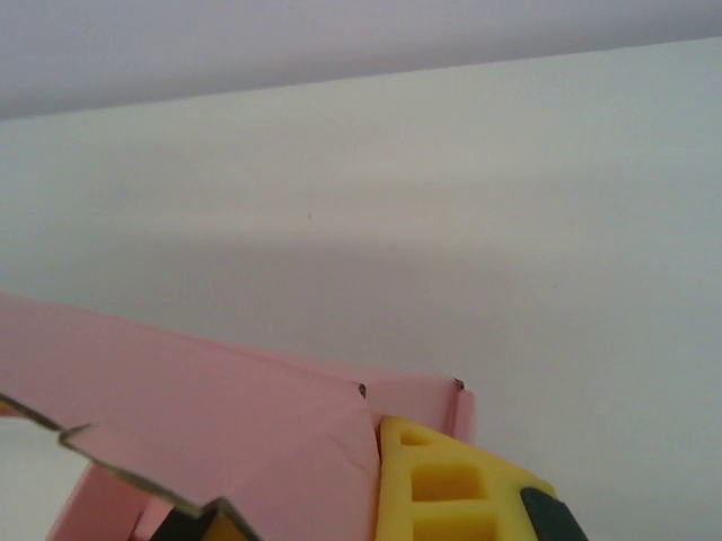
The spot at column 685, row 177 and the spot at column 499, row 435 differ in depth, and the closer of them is the spot at column 499, row 435.
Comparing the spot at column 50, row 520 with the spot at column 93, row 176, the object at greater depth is the spot at column 93, row 176.
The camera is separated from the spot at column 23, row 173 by 41.9 centimetres.
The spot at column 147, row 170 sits 37.8 centimetres from the camera.
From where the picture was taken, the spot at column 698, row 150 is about 26.8 centimetres away.
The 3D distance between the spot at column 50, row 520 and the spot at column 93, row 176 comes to 28.6 centimetres.
